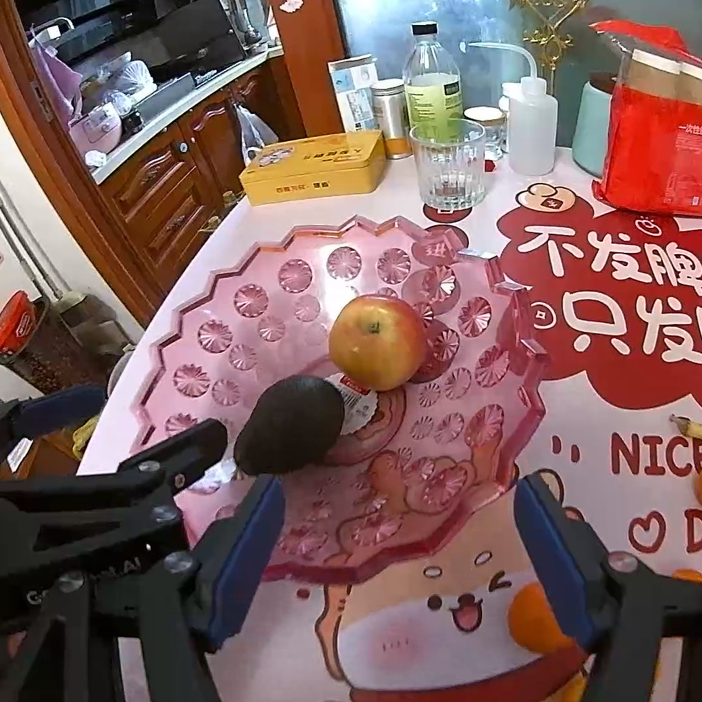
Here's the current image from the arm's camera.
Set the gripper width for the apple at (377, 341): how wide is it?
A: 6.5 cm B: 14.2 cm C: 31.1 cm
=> A
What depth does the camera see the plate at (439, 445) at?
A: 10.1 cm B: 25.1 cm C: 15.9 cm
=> B
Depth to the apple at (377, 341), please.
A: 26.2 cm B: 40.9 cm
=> A
